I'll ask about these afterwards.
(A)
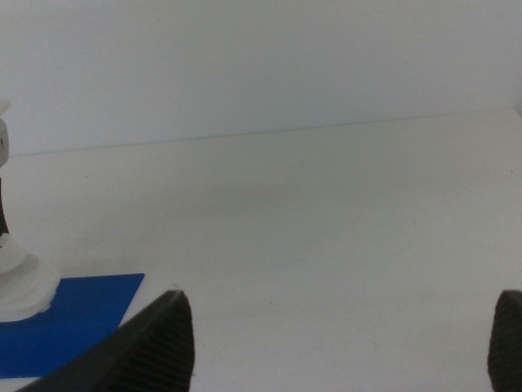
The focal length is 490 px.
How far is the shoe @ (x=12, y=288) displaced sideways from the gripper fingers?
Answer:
21.5 cm left.
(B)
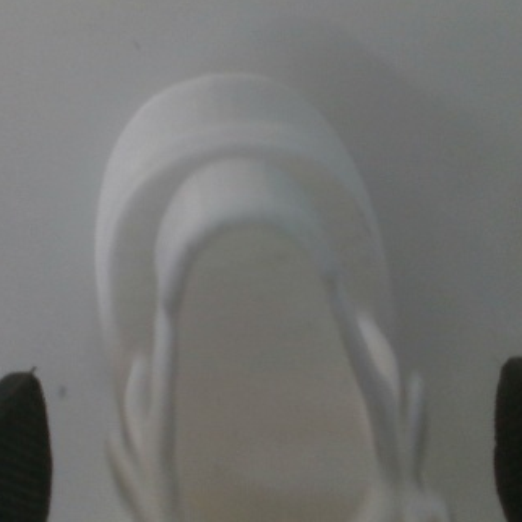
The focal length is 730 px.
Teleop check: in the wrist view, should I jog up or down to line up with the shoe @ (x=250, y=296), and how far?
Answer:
0.9 cm up.
